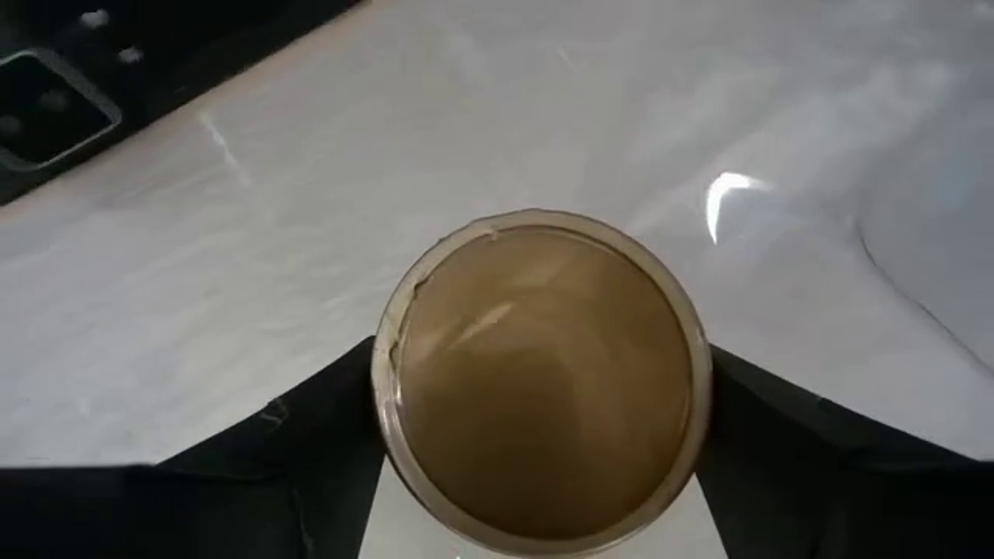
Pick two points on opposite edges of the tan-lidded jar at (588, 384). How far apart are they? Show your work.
Actual span ≈ 5.8 cm
Endpoints: (373, 384), (710, 384)
Span in the image = 710 - 373 = 337 px
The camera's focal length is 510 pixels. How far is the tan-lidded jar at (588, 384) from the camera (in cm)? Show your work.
Distance = focal length * actual span / span in the image = 510 * 5.8 / 337 = 8.8 cm
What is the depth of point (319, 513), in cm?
6.8
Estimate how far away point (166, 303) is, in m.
0.21
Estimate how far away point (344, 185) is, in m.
0.22
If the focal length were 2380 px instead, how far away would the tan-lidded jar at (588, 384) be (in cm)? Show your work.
Distance = focal length * actual span / span in the image = 2380 * 5.8 / 337 = 41.0 cm
